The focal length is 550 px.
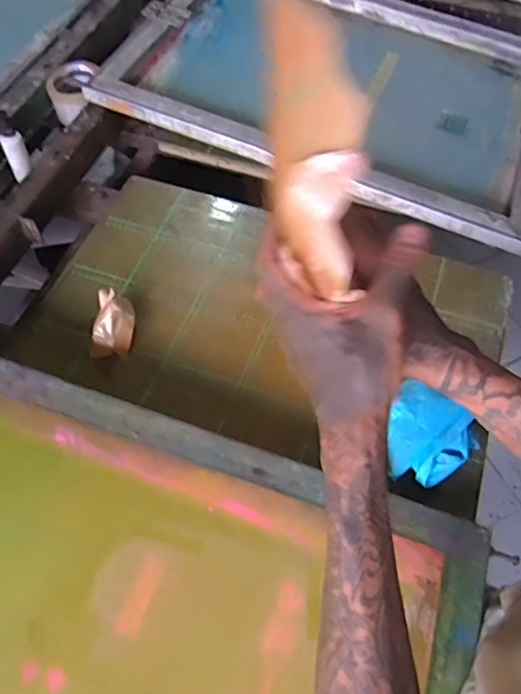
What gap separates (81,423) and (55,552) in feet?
0.435

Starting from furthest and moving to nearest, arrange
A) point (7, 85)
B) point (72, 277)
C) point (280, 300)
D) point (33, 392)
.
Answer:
point (7, 85) → point (72, 277) → point (33, 392) → point (280, 300)

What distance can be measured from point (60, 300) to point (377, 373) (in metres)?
0.526

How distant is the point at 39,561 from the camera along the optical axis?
519 millimetres

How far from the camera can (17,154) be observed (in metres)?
0.829

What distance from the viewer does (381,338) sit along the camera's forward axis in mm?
332

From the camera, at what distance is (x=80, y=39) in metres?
0.975

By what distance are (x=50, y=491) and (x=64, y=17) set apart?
92.8cm

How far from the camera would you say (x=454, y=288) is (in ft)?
2.415

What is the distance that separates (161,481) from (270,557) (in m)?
0.133

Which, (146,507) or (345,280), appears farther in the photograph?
(146,507)

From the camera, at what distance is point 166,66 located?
947 millimetres

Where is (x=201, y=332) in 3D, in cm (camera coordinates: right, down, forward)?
(-7.7, -1.6, 72.0)

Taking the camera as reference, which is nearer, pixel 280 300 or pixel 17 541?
pixel 280 300

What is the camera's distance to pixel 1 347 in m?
0.686

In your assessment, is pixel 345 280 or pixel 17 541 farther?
pixel 17 541

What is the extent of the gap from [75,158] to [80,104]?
0.134 meters

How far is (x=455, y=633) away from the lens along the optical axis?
19.41 inches

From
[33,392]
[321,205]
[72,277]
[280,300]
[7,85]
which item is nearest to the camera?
[321,205]

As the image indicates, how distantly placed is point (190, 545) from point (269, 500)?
89mm

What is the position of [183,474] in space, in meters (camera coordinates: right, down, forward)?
(-0.080, 0.133, 0.559)

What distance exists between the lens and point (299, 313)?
0.358 metres

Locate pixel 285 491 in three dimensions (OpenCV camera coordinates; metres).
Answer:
(0.025, 0.148, 0.552)
